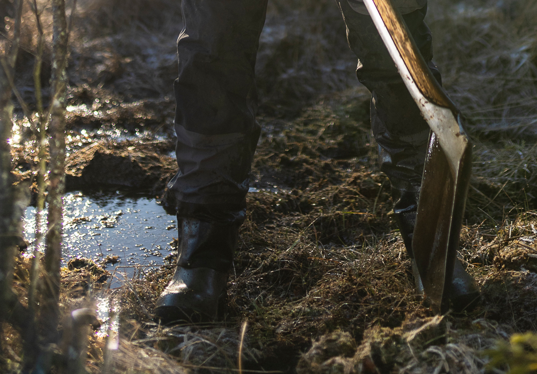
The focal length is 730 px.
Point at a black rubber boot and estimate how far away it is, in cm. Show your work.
Pixel: (461, 277)
Edge pixels: (392, 188), (471, 309)
Size in the image = √((471 − 392)² + (309 − 188)²) = 145 px
Actual size ≈ 36.0 cm
Depth = focal length × actual size ÷ size in the image = 730 × 36.0 ÷ 145 = 181.2 cm
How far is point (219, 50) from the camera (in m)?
1.846
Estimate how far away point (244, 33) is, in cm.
186.9
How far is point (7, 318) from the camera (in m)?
1.460
